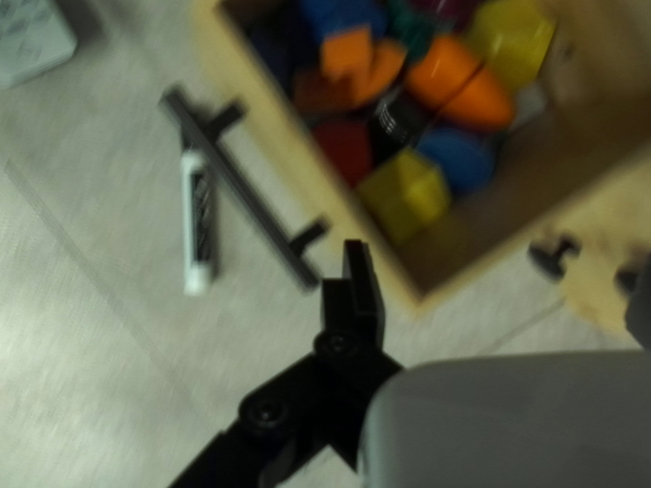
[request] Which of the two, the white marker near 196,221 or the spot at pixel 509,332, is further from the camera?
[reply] the spot at pixel 509,332
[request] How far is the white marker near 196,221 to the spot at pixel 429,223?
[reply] around 5.7 in
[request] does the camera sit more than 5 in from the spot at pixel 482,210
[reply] yes
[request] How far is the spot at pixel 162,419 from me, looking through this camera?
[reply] around 13.6 in
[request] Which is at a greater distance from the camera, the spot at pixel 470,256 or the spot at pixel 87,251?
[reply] the spot at pixel 87,251
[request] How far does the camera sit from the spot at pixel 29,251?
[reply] around 11.9 in
